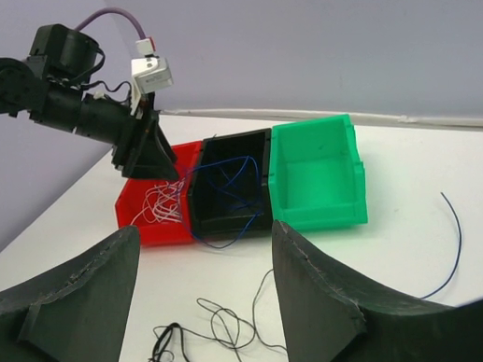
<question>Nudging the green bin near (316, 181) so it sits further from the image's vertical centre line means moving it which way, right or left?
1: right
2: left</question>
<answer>1</answer>
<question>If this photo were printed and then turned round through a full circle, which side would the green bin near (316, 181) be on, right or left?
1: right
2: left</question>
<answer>1</answer>
